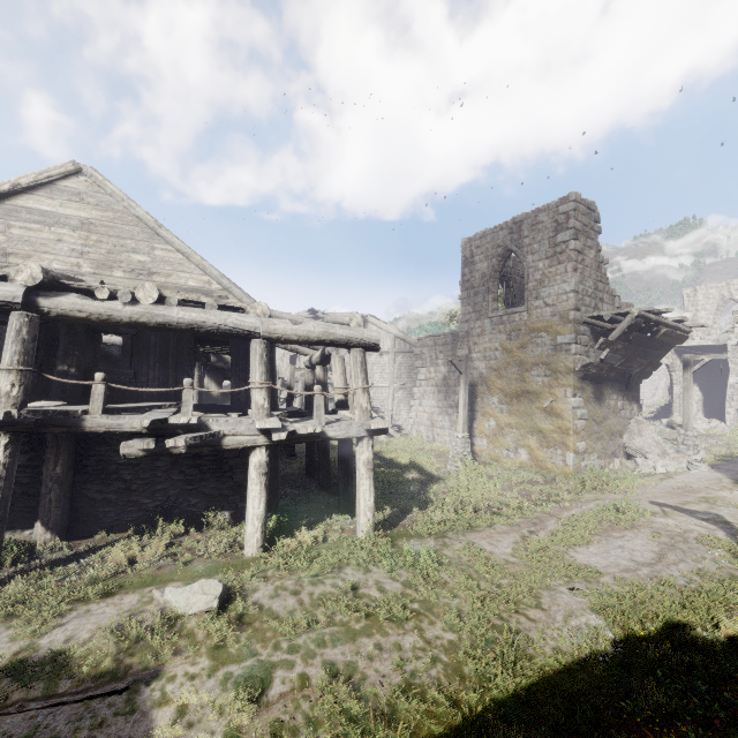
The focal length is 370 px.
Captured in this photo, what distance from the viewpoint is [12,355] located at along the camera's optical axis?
6.43 m

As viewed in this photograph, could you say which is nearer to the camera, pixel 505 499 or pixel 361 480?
pixel 361 480

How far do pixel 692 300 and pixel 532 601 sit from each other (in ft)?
119

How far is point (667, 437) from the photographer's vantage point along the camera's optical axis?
869 inches

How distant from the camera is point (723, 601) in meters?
5.97

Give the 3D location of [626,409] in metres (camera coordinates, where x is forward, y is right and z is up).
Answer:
(16.70, 11.67, -1.85)

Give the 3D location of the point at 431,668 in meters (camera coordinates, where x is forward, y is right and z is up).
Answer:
(4.34, 0.74, -3.52)

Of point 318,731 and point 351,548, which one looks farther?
point 351,548

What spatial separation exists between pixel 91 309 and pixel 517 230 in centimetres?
1647

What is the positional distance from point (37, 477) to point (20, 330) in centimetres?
356

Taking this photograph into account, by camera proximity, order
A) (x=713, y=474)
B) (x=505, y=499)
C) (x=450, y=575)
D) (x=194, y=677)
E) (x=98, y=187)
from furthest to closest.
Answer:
(x=713, y=474)
(x=505, y=499)
(x=98, y=187)
(x=450, y=575)
(x=194, y=677)

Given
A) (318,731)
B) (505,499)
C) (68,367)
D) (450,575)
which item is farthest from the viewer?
(505,499)

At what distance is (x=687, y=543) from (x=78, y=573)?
40.1ft

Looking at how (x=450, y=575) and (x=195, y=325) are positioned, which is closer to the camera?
(x=450, y=575)

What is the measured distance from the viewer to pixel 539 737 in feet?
11.9

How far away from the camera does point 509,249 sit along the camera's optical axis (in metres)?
17.3

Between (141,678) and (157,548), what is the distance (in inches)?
161

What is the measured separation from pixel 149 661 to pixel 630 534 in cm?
960

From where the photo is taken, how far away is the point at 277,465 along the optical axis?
10031 millimetres

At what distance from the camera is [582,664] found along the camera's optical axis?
4551mm

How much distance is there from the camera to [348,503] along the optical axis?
1070cm

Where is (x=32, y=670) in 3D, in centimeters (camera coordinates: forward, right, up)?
(413, -376, -338)

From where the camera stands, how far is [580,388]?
14.6 metres
